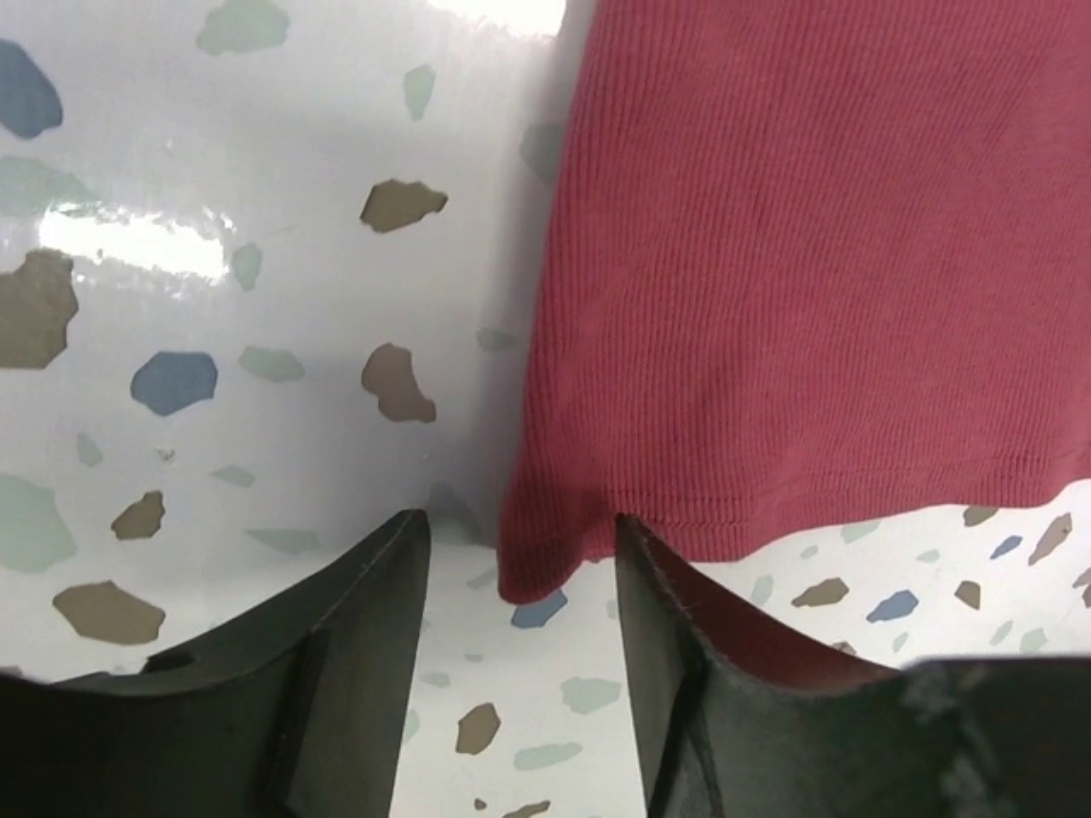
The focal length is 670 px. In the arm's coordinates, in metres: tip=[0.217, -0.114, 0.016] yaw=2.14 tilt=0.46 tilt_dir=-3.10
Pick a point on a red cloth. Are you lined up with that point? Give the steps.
Red cloth: at (812, 319)
Going straight down, the gripper lands at: (518, 521)
Gap right in the image ≈ 0.070 m
Gap up in the image ≈ 0.041 m
Image right, in the arm's axes = (cos(yaw), sin(yaw)) = (cos(2.14), sin(2.14)) = (-0.539, 0.842)
Image up, in the arm's axes = (-sin(yaw), cos(yaw)) = (-0.842, -0.539)
Move = gap right * image right + gap up * image up = 0.070 * (-0.539, 0.842) + 0.041 * (-0.842, -0.539) = (-0.072, 0.037) m
Target = tip + move = (0.217, -0.114) + (-0.072, 0.037) = (0.145, -0.077) m
Distance to move = sqrt((-0.072)^2 + 0.037^2) = 0.081 m
Lined up (within 0.02 m)? 0.081 >= 0.02, so no
